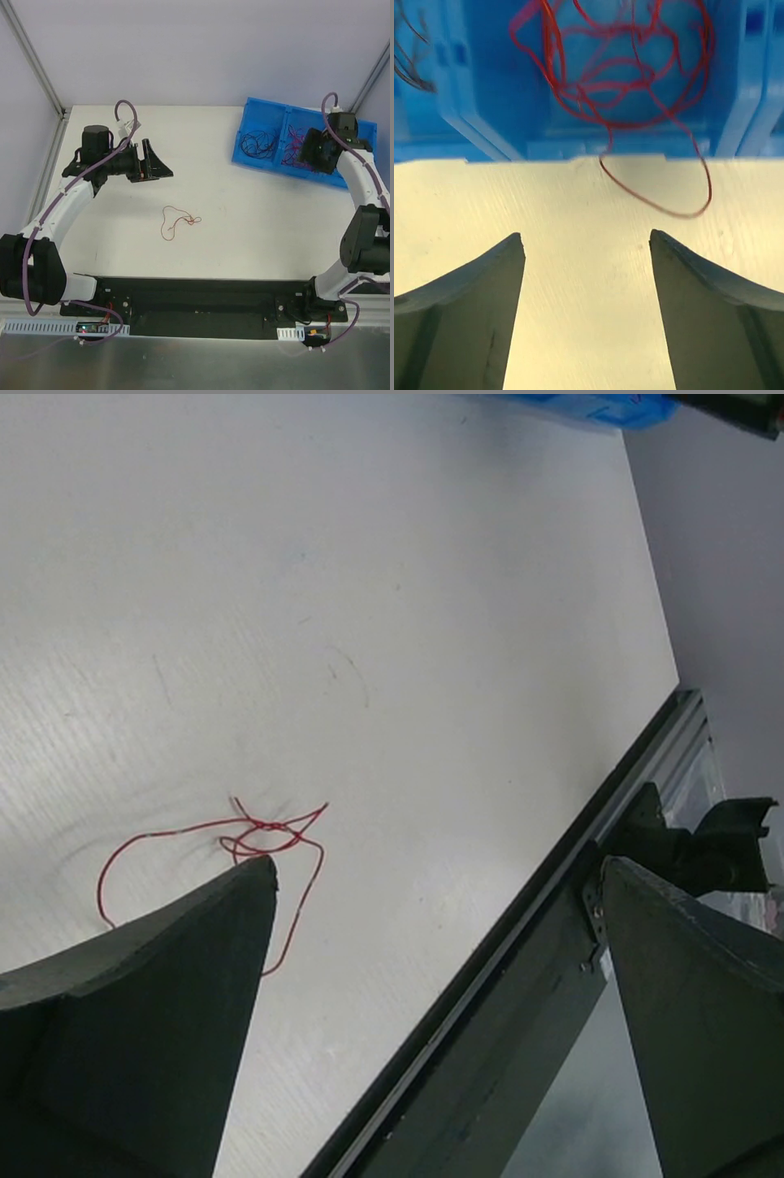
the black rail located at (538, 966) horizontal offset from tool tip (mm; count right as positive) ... +82
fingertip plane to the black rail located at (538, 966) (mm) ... 152
